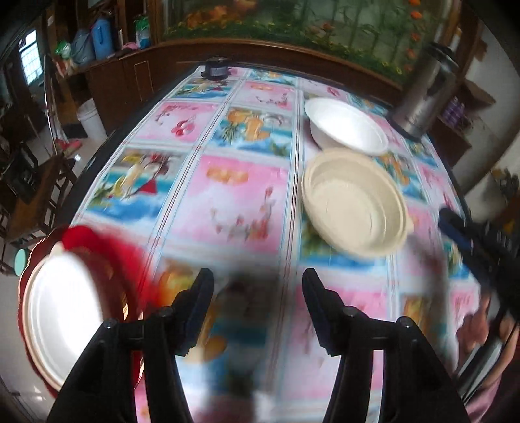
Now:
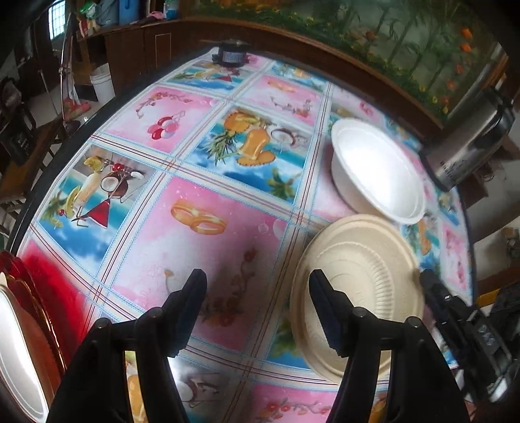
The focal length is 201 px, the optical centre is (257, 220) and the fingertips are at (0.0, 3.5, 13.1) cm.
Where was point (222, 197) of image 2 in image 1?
[241, 161]
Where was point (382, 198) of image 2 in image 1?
[350, 141]
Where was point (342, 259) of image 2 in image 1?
[333, 186]
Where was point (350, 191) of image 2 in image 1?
[327, 142]
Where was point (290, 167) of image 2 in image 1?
[282, 138]
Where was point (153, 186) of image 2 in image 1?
[188, 162]
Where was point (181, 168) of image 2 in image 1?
[206, 149]
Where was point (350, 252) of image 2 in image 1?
[337, 180]
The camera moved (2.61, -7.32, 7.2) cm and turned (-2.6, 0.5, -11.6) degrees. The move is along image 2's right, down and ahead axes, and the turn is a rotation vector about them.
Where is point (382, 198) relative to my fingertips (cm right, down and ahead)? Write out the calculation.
In image 1: (350, 141)
Lens distortion: too large to triangulate
Estimated depth ≈ 22.9 cm
Right of the camera ≈ 16.6 cm
Down from the camera ≈ -2.9 cm
From the fingertips = (right, down, depth) - fingertips = (16.6, -2.9, 22.9) - (0.0, 3.5, 13.1) = (16.6, -6.4, 9.8) cm
Between the fingers? no
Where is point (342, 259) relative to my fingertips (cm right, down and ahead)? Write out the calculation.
In image 1: (333, 186)
Lens distortion: too large to triangulate
Estimated depth ≈ 17.9 cm
Right of the camera ≈ 8.2 cm
Down from the camera ≈ 3.8 cm
From the fingertips = (right, down, depth) - fingertips = (8.2, 3.8, 17.9) - (0.0, 3.5, 13.1) = (8.2, 0.3, 4.8) cm
Between the fingers? no
